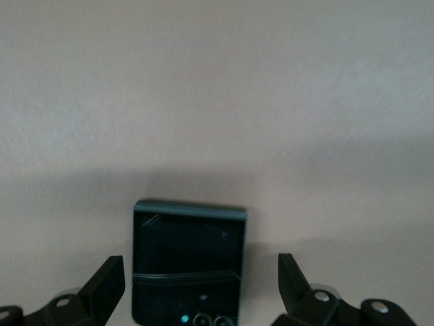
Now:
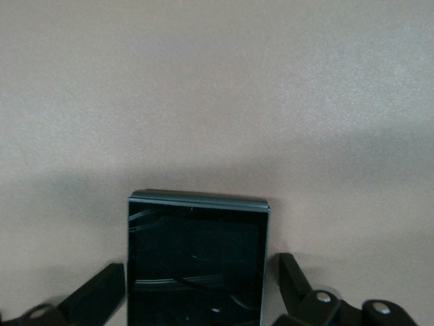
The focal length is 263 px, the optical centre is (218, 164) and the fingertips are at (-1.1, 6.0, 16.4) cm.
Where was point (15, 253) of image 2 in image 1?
[40, 238]
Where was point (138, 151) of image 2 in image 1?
[141, 155]
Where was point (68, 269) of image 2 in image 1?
[84, 253]
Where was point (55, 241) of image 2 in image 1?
[73, 229]
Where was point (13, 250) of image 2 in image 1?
[38, 235]
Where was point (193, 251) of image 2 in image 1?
[186, 251]
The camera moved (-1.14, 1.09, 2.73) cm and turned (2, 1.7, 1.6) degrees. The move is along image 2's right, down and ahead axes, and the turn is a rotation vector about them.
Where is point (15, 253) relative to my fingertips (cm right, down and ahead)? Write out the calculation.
In image 1: (40, 238)
Lens distortion: small
Without the rotation = (40, 238) rotated by (-2, -1.7, -1.6) degrees = (29, 255)
Parallax in x = 29 - 15 = 14 px
Pixels from centre = 29 - 218 = -189 px
Depth = (focal length * move right - pixels from centre * move ahead) / parallax = (263 * (-1.14) - (-189) * 2.73) / 14 = (-299.82 - (-515.97)) / 14 = 216.15 / 14 = 15.4 cm
Right of the camera = (x - centre x) * depth / focal length = (15 - 218) * 15.4 / 263 = -11.9 cm
Down from the camera = (y - centre y) * depth / focal length = (253 - 164) * 15.4 / 263 = 5.2 cm
Offset = (right, down, depth) - fingertips = (-11.9, 5.2, 15.4) - (-1.1, 6.0, 16.4) = (-10.8, -0.8, -1.0) cm
Is that point where the fingertips would close? no
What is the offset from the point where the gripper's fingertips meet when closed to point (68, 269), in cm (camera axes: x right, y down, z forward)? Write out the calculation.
In image 1: (84, 253)
Lens distortion: small
Without the rotation = (84, 253) rotated by (-2, -1.7, -1.6) degrees = (75, 269)
Parallax in x = 75 - 68 = 7 px, too small to triangulate
Estimated depth ~ 15.5 cm
Right of the camera = (x - centre x) * depth / focal length = (68 - 218) * 15.5 / 263 = -8.8 cm
Down from the camera = (y - centre y) * depth / focal length = (269 - 164) * 15.5 / 263 = 6.2 cm
Offset = (right, down, depth) - fingertips = (-8.8, 6.2, 15.5) - (-1.1, 6.0, 16.4) = (-7.7, 0.2, -0.9) cm
Is that point where the fingertips would close? no
